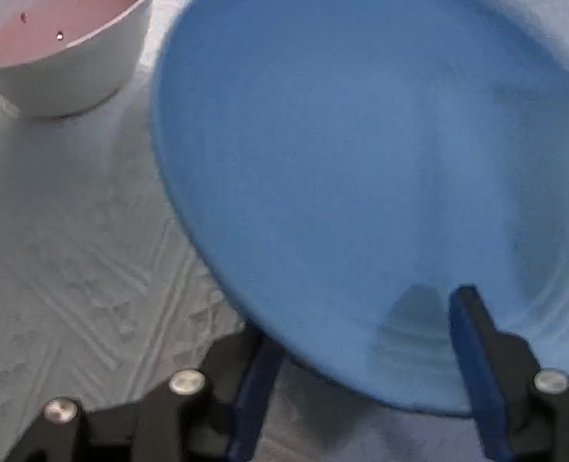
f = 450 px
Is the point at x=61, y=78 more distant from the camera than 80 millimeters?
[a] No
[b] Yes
b
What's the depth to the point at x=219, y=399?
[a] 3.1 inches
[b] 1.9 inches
a
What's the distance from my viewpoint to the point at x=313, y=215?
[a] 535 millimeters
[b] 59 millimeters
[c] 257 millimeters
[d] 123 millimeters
d
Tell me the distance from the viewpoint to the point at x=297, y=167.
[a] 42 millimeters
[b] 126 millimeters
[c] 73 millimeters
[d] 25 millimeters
b
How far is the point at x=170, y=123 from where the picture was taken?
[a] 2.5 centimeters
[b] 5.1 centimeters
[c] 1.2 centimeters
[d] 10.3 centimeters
d
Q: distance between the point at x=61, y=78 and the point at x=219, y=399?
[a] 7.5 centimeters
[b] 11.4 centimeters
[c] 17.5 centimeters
c
